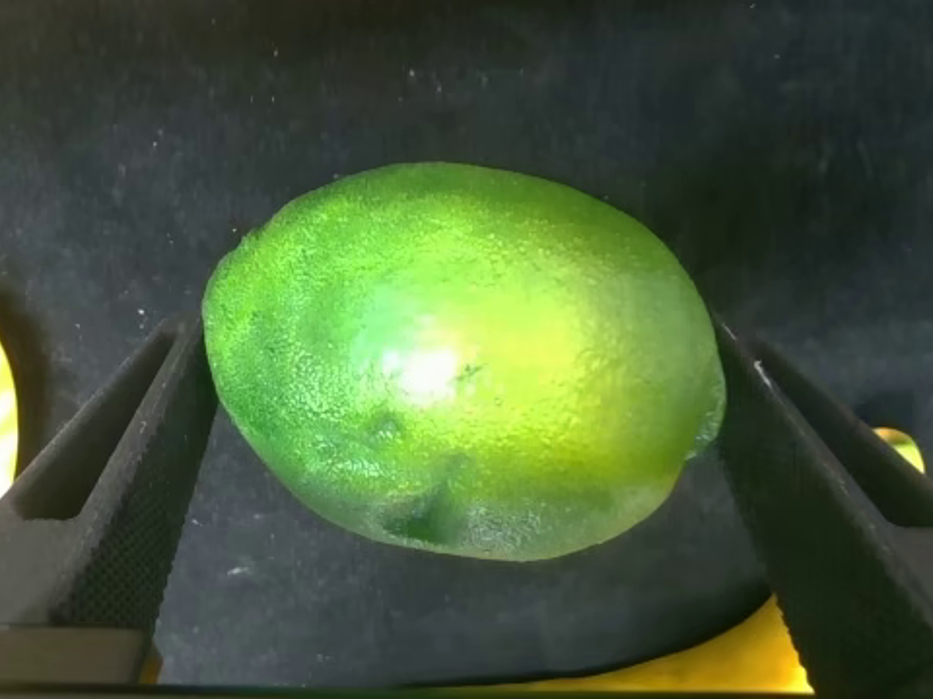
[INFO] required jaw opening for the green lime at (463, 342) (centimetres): 5.6
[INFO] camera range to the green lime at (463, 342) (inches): 3.1
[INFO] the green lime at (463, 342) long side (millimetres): 80
